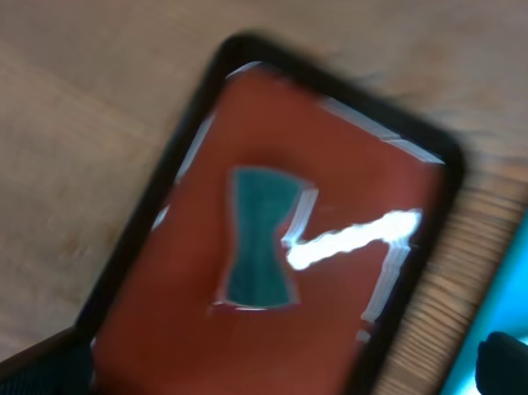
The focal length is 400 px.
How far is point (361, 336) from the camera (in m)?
0.29
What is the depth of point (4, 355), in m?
0.27
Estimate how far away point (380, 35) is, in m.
0.31
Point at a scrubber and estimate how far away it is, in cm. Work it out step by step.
Location: (257, 236)
Opposite edges: (268, 307), (274, 171)
Apparent span = √((274 - 268)² + (307 - 171)²) = 136 px
Actual span ≈ 8.9 cm
Distance = focal length × actual span / apparent span = 400 × 8.9 / 136 = 26.2 cm
